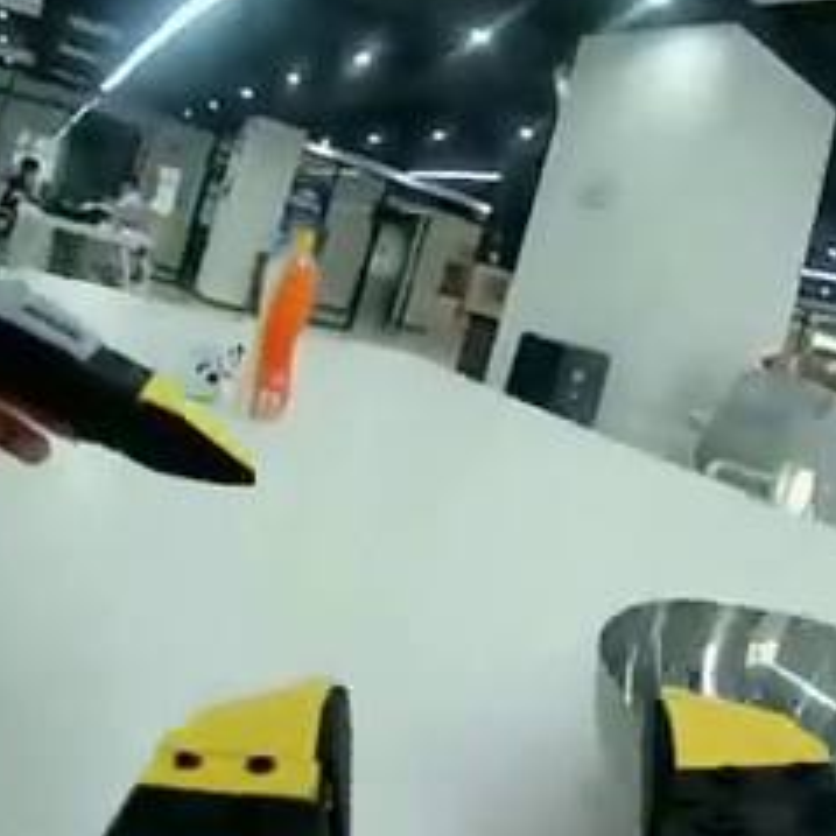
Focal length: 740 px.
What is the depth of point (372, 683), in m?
0.36
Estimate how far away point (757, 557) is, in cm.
83.6
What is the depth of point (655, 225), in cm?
328.5
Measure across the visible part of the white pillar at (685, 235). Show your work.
True size ≈ 144.2 cm
Opposite edges: (539, 193), (798, 268)
Apparent size = √((798 - 539)² + (268 - 193)²) = 270 px
